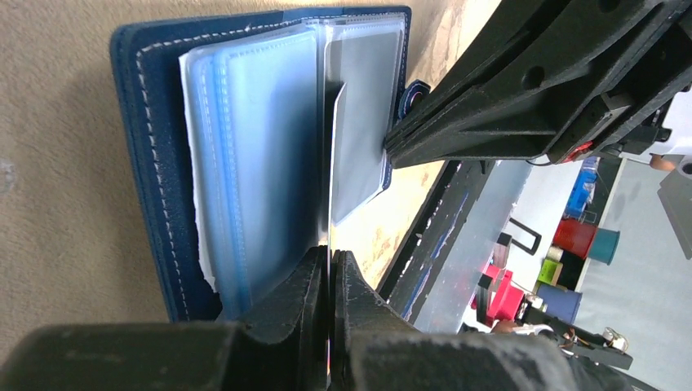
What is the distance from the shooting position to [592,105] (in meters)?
0.144

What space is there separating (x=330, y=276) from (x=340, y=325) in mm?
47

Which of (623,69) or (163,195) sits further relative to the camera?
(623,69)

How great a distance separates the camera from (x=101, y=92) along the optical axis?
0.266 ft

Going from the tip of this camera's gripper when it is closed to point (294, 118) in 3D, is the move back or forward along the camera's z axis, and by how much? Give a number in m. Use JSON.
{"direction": "back", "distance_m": 0.038}

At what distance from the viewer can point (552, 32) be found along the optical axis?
0.124 meters

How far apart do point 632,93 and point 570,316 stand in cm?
284.3

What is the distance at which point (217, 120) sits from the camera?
82 millimetres

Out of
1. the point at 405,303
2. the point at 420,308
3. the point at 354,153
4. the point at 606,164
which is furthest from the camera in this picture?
the point at 606,164

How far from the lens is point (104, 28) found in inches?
3.05

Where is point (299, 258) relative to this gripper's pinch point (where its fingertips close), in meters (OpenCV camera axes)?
(-0.012, -0.001, -0.014)

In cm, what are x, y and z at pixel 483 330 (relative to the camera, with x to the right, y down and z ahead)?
(38.1, 38.1, 100.5)

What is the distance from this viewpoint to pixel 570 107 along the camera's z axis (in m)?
0.149

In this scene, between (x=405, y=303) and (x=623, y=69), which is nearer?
(x=623, y=69)

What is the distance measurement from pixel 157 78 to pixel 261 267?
0.060 metres

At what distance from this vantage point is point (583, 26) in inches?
4.51

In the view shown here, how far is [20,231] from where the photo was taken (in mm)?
77

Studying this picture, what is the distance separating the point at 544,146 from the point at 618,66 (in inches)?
2.26

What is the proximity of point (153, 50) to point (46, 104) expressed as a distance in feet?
0.083

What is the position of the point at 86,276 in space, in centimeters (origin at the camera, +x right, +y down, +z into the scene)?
(-7.0, 2.1, 9.2)

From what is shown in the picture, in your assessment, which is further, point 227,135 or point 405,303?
point 405,303

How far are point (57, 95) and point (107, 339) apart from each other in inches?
2.71

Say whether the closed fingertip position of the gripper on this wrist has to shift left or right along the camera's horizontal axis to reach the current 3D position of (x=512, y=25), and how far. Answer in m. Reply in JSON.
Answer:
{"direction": "right", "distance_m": 0.072}

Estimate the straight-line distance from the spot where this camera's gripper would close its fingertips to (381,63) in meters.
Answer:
0.089

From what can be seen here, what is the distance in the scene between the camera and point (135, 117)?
75 mm

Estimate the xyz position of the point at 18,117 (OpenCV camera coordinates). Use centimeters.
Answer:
(-6.8, -1.7, 7.1)

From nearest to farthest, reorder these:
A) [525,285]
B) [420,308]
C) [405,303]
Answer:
[405,303], [420,308], [525,285]
